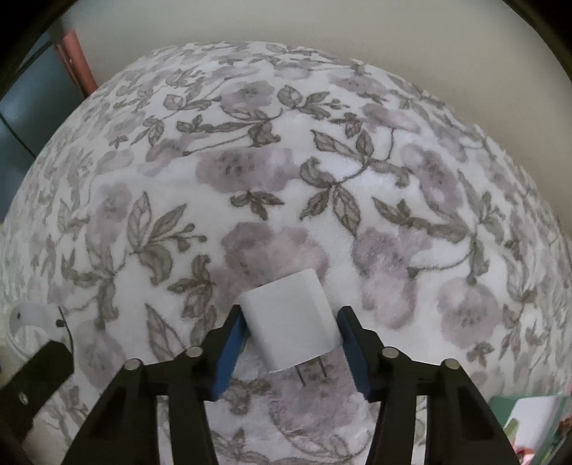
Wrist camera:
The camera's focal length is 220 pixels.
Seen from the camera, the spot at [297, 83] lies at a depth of two hundred one millimetres.
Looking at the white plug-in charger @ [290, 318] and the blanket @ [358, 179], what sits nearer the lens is the white plug-in charger.
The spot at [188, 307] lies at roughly one hundred twenty-four millimetres from the camera.
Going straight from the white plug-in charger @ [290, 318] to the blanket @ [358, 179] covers one hundred twelve millimetres.
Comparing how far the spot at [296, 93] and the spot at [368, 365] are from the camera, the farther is the spot at [296, 93].
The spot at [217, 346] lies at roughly eighty-one millimetres from the camera.
